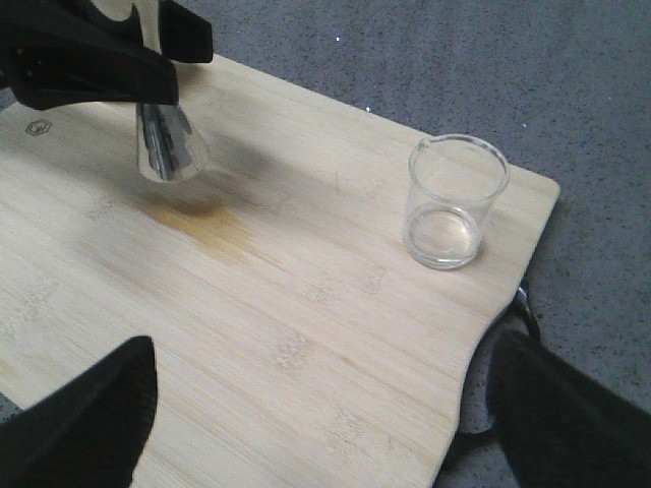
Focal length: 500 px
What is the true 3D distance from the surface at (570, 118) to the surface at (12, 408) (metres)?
About 0.409 m.

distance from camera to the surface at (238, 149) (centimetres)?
About 34.4 cm from the camera.

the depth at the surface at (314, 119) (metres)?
About 0.362 m.

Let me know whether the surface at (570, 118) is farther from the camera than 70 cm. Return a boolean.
false

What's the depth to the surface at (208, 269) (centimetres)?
About 28.3 cm.

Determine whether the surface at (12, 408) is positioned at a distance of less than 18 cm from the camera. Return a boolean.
false

